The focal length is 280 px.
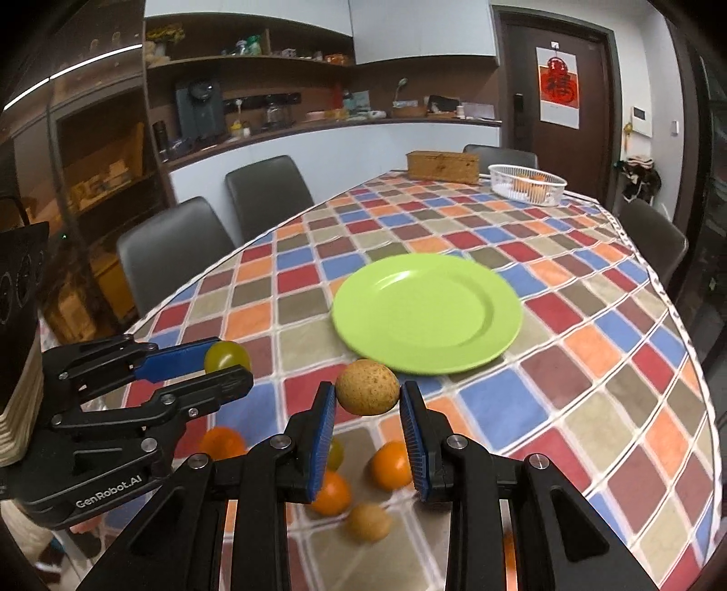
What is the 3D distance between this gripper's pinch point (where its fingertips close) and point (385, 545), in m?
0.120

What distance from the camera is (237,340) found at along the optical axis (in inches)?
12.65

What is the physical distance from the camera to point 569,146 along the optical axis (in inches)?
58.23

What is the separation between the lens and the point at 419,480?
70 millimetres

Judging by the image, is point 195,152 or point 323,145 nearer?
point 195,152

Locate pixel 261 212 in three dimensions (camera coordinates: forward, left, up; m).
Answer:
(1.020, 0.425, 0.407)

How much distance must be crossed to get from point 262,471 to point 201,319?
0.379 m

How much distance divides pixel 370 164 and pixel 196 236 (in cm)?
144.2

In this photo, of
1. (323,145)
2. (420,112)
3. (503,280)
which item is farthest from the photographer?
(420,112)

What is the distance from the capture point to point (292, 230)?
60.3 centimetres

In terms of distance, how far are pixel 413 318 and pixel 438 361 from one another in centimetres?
7.9

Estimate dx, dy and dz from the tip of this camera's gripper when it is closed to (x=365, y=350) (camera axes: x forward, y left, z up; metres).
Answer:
(0.134, 0.004, 0.001)

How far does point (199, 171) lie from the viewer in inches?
32.07

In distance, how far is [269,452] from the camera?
0.226 feet

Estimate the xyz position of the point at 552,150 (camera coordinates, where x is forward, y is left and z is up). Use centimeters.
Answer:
(158.0, -146.6, 129.1)

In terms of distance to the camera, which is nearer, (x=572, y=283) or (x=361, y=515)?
(x=361, y=515)

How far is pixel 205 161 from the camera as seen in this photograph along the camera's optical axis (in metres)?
0.818

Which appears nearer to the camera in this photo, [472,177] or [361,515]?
[361,515]

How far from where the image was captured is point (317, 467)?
0.232ft

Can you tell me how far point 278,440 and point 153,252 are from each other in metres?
0.894

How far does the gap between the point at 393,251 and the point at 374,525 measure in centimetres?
40.0

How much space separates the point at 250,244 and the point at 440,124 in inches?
66.28

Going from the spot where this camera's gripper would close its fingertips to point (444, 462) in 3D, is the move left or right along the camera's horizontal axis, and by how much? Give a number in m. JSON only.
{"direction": "right", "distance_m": 0.021}

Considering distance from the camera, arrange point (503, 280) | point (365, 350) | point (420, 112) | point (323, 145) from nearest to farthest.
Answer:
1. point (365, 350)
2. point (503, 280)
3. point (323, 145)
4. point (420, 112)

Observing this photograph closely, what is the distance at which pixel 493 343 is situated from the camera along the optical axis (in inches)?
10.07

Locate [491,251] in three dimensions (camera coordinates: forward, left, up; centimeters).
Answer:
(43.9, -21.1, 10.6)

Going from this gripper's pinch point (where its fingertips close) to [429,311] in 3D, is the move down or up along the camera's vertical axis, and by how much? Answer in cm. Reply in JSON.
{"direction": "up", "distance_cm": 3.8}
